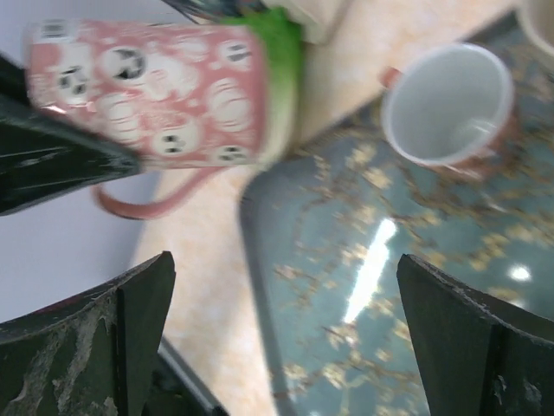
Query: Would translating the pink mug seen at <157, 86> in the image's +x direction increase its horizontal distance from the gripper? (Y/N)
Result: N
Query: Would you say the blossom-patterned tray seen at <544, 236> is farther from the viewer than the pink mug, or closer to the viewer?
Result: farther
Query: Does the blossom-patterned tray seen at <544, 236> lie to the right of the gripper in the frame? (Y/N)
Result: Y
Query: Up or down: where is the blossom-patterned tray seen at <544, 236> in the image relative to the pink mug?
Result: down
